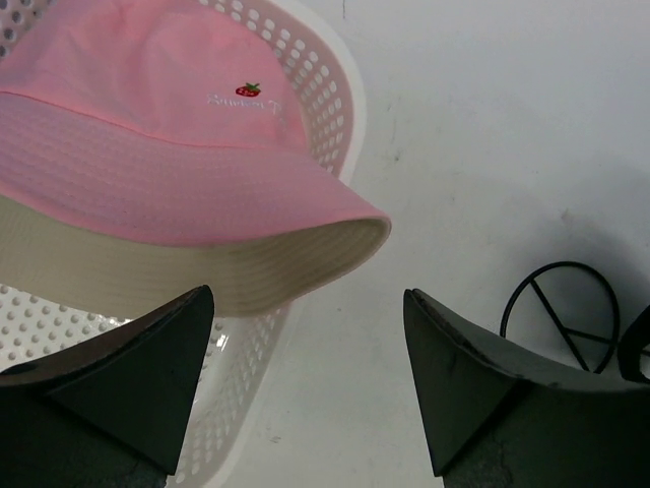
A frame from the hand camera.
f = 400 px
> which one closer to camera, the spot at pixel [223, 178] or the spot at pixel [22, 326]?
the spot at pixel [223, 178]
> How far away does the spot at pixel [85, 175] sit from the point where this was shot? Roughly is fine.
16cm
> Say the depth of the spot at pixel [50, 421]. Roughly is fine.
6cm
> Give me the range from the camera to the spot at pixel [200, 31]. Roughly is fine.
24cm
> Find the depth of the spot at pixel [235, 448]. Roughly is fine.
26cm
